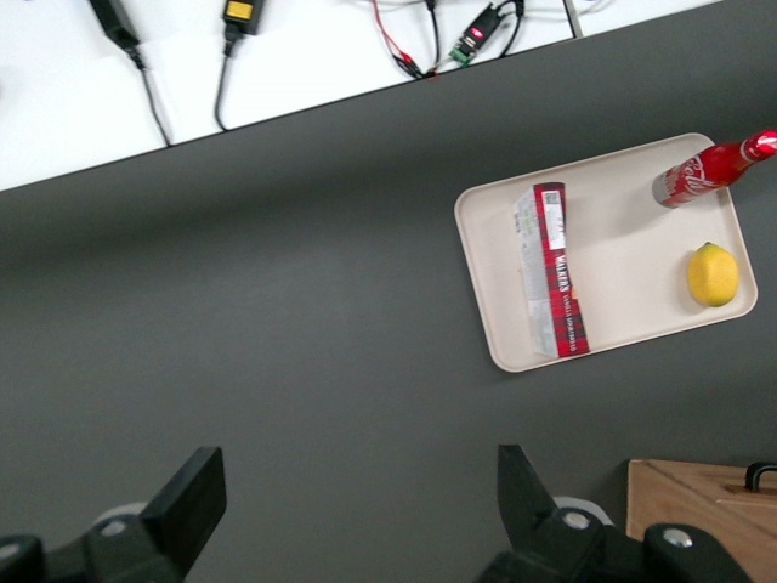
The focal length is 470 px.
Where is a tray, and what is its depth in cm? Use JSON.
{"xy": [629, 245], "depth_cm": 65.7}
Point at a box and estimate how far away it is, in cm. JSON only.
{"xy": [540, 209], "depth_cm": 55.8}
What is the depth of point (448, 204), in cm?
67.3
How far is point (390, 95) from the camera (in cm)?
68.3
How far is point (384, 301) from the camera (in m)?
0.671
